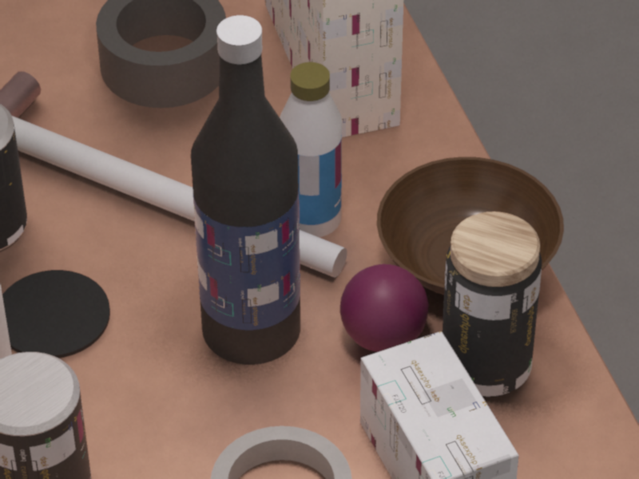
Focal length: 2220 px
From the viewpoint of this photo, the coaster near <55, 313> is one hundred seventy-one centimetres away.
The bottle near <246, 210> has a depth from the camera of one hundred fifty-six centimetres.
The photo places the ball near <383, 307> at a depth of one hundred sixty-four centimetres.
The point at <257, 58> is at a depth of one hundred forty-nine centimetres.
